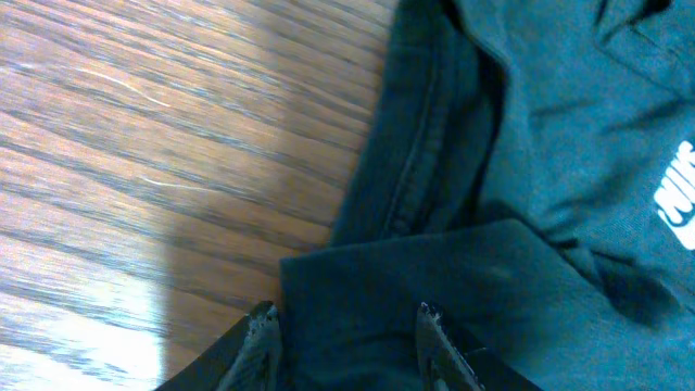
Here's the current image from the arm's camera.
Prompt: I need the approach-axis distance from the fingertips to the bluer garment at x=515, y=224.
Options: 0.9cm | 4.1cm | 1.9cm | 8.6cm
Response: 1.9cm

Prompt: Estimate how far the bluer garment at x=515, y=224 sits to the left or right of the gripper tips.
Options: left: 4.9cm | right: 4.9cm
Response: right: 4.9cm

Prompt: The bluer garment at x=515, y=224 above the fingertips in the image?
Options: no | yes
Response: yes

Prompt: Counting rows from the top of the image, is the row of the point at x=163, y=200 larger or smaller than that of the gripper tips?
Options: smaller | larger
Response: smaller

